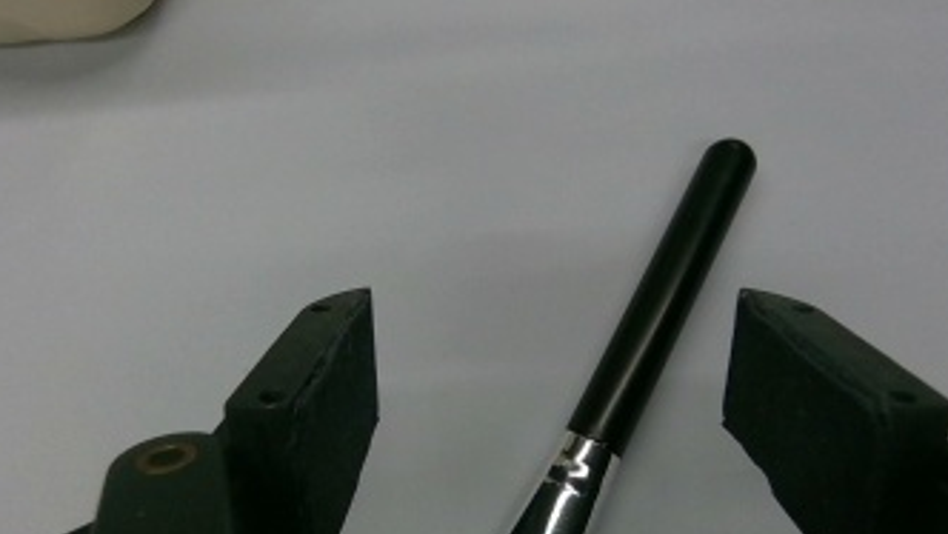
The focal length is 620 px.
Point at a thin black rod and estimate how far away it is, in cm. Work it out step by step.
Pixel: (623, 378)
Opposite edges: (644, 280), (692, 305)
Size in pixels = √((692 − 644)² + (305 − 280)²) = 54 px
True size ≈ 1.1 cm
Distance = focal length × true size ÷ size in pixels = 620 × 1.1 ÷ 54 = 12.6 cm
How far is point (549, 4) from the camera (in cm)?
16.2
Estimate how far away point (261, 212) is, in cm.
14.8
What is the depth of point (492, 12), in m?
0.163
